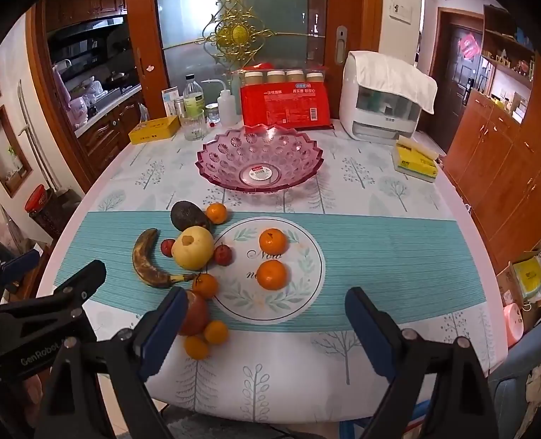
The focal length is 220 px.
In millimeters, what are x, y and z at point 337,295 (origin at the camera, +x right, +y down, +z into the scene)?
(106, 120, 316)

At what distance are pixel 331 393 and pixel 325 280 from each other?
0.182m

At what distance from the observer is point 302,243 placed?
382 millimetres

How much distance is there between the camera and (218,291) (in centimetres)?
32.2

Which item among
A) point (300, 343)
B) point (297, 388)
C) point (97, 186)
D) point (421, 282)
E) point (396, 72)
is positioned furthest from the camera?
point (97, 186)

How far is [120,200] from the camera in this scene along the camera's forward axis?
0.467 meters

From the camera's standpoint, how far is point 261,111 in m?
0.588

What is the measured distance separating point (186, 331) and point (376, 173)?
0.557 metres

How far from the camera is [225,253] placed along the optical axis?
1.123 feet

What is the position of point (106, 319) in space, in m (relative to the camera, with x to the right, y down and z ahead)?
(-0.292, 0.174, 0.271)

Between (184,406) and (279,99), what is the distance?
0.741 m

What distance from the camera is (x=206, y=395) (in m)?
0.214

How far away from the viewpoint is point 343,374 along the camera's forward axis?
0.234 metres

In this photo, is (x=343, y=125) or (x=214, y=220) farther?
(x=343, y=125)

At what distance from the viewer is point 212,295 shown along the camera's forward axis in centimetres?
30.2

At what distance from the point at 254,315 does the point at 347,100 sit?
0.649 m

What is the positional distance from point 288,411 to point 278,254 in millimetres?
255

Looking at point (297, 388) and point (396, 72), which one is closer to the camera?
point (297, 388)

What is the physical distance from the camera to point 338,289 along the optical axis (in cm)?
32.3

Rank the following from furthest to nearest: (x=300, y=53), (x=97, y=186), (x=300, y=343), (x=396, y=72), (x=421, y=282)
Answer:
1. (x=300, y=53)
2. (x=97, y=186)
3. (x=396, y=72)
4. (x=421, y=282)
5. (x=300, y=343)

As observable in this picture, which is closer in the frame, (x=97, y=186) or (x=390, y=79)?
(x=390, y=79)

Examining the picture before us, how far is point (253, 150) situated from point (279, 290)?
372 mm

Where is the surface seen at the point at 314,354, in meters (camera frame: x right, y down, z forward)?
(0.063, 0.188, 0.257)
